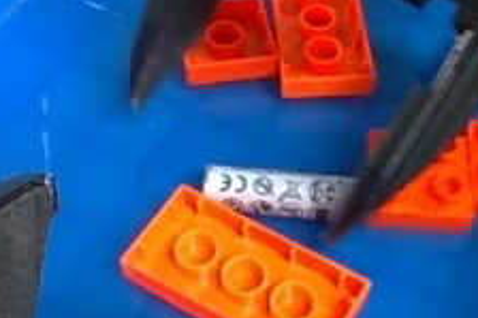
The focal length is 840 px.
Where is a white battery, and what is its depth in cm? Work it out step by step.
Pixel: (255, 191)
Edges: (203, 187), (341, 199)
Size in pixels = sqrt((341 - 203)**2 + (199 - 187)**2) = 139 px
Real size ~ 3.9 cm
Depth = focal length * real size / size in pixels = 840 * 3.9 / 139 = 23.6 cm
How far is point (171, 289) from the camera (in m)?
0.214
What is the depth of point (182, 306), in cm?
21.8
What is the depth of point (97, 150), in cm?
25.6
